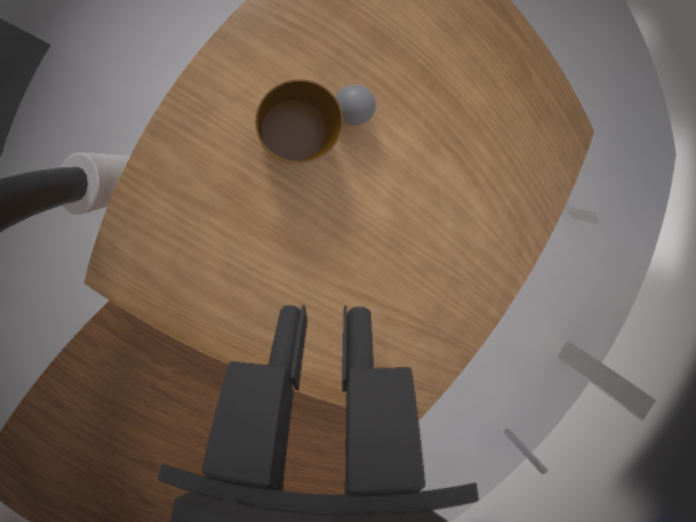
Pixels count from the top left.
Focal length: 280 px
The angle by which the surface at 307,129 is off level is 0 deg.
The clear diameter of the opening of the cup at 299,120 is 4 in.
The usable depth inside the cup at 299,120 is 3 in.
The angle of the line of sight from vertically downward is 24 deg.
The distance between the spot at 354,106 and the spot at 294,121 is 3 in.
